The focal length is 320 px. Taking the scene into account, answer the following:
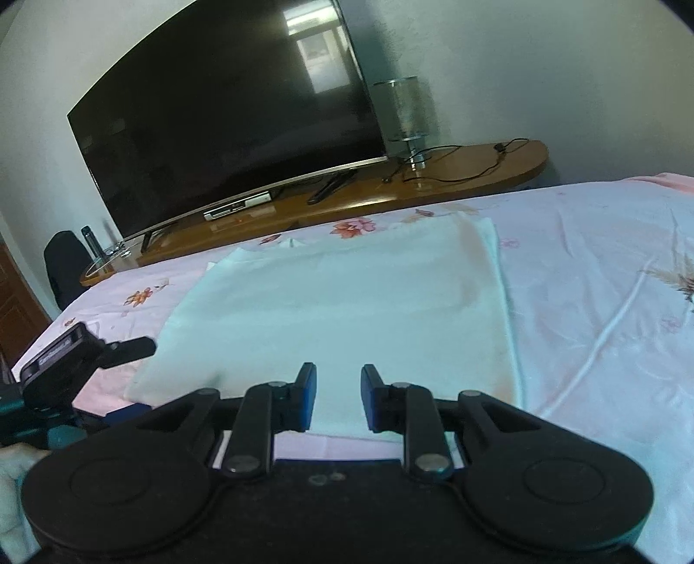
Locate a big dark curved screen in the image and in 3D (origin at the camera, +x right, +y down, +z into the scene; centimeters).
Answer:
[234, 116], at (-31.5, -53.0, 81.1)

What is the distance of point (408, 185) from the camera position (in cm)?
76.8

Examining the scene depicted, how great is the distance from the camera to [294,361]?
27.0cm

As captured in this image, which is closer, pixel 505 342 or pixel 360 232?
pixel 505 342

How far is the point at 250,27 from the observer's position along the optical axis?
2.055 ft

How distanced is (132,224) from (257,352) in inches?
48.09

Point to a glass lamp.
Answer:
(405, 116)

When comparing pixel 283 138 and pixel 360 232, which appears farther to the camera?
pixel 283 138

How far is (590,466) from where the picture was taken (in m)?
0.045

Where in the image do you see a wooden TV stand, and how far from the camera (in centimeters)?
(459, 173), 75.2 centimeters

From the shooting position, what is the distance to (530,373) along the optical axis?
0.193 metres

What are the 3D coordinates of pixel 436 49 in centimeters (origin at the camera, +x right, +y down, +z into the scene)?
(29.9, -78.3, 77.1)

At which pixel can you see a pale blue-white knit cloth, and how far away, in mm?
(347, 299), 319 mm

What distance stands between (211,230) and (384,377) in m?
0.958

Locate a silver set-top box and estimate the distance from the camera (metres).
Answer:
(238, 203), 1.010 metres

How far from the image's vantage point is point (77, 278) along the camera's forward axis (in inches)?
67.00

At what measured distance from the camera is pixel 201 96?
30.64 inches

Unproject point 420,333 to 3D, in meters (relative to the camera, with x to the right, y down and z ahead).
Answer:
(0.063, 0.029, 0.255)

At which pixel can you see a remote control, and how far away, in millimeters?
(329,186), 872 millimeters

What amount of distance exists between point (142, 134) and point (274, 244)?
864mm

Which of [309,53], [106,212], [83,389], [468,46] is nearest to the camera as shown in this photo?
[83,389]

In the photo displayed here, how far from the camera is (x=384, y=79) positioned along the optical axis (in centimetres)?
87.6

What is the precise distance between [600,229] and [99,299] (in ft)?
2.893
